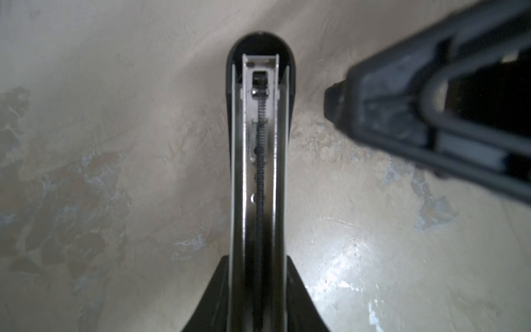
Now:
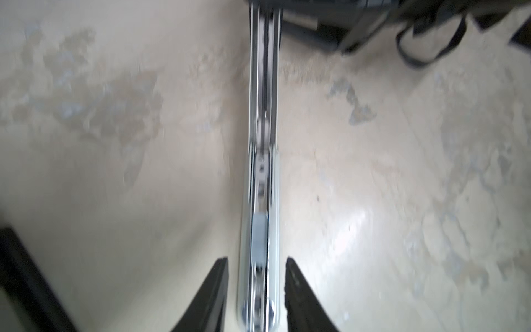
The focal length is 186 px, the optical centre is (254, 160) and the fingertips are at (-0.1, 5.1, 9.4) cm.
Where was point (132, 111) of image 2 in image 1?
[86, 220]
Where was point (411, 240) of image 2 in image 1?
out of view
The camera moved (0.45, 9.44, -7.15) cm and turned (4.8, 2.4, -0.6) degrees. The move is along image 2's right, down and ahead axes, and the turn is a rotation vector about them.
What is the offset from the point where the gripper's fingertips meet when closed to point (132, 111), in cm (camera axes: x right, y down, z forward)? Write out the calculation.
Match in image 1: (86, 220)
Lens distortion: small
Without the rotation = (86, 220) rotated by (-4.8, -2.4, 0.6) degrees = (65, 239)
Disparity in y = 239 - 111 = 128 px
Pixels from centre = 239 - 160 = 79 px
Depth = (focal length * move down - pixels from centre * move ahead) / disparity = (186 * 9.44 - 79 * (-7.15)) / 128 = (1755.84 - (-564.85)) / 128 = 2320.69 / 128 = 18.1 cm
Right of the camera ~ -11.9 cm
Down from the camera ~ -4.5 cm
From the fingertips = (right, down, depth) - fingertips = (-11.9, -4.5, 18.1) - (-0.1, 5.1, 9.4) = (-11.8, -9.6, 8.7) cm
Between the fingers? no
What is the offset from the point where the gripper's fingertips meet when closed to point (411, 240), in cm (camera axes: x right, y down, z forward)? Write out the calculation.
Match in image 1: out of view, so can't triangulate
Estimated depth ~ 18.5 cm
Right of the camera ~ 15.7 cm
Down from the camera ~ 7.5 cm
From the fingertips = (right, down, depth) - fingertips = (15.7, 7.5, 18.5) - (-0.1, 5.1, 9.4) = (15.8, 2.4, 9.1) cm
Between the fingers? no
